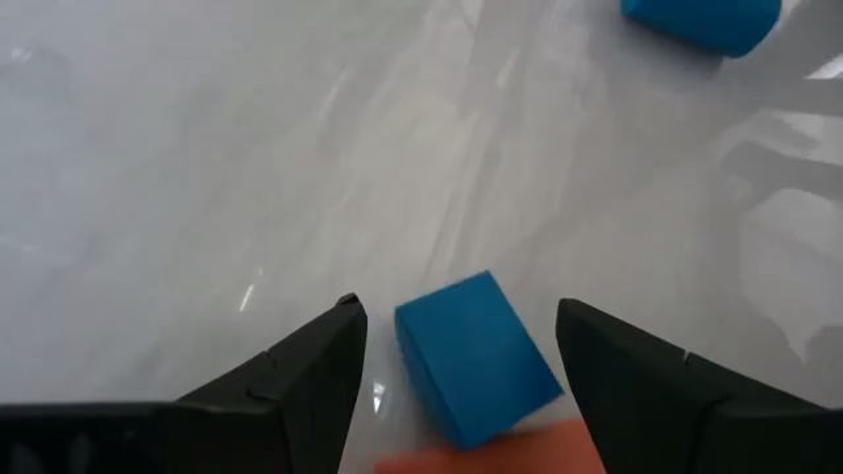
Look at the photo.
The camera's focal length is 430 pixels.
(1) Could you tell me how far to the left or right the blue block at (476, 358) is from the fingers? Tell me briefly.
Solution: 3 millimeters right.
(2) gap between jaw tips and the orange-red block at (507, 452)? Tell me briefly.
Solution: I estimate 41 millimeters.
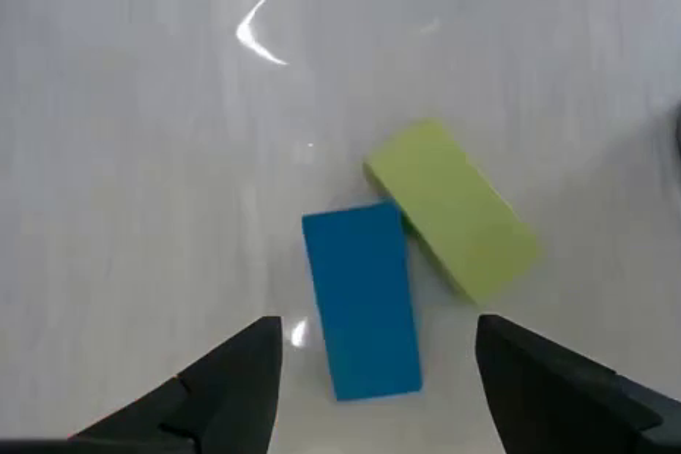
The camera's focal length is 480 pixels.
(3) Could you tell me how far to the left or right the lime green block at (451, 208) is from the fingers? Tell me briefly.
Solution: 23 millimeters right.
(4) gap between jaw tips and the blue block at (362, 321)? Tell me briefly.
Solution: I estimate 39 millimeters.
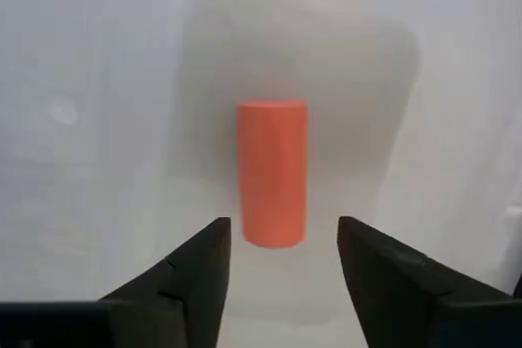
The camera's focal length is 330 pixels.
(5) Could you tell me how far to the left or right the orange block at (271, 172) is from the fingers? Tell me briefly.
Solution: 7 millimeters left.
